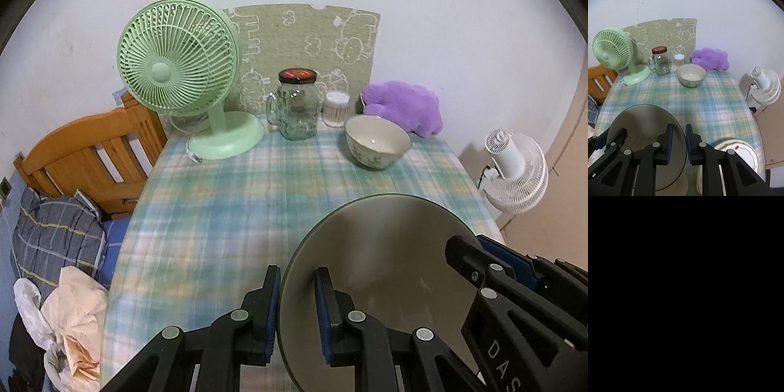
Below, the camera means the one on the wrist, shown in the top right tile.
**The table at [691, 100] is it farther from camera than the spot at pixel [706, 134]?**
Yes.

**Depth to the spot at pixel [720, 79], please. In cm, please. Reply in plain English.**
The depth of the spot at pixel [720, 79] is 46.3cm.

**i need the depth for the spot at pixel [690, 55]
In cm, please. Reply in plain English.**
From the viewpoint of this photo, the spot at pixel [690, 55] is 49.1cm away.

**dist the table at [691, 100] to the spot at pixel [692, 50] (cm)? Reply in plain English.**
The spot at pixel [692, 50] lies at a distance from the table at [691, 100] of about 32.0cm.

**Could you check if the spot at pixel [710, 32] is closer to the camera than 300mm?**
No.

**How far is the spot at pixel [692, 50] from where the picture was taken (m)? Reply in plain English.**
The spot at pixel [692, 50] lies at roughly 0.501m from the camera.

